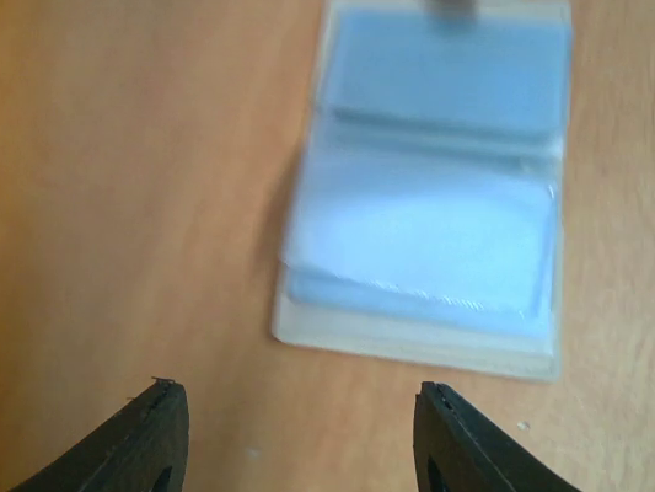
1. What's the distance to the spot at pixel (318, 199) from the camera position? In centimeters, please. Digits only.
18.9
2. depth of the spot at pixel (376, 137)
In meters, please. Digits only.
0.196
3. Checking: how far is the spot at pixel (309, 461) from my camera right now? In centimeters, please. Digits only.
17.6
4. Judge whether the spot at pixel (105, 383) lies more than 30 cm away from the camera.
no
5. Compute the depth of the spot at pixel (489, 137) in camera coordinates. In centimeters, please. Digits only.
19.3
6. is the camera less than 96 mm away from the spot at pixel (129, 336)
no
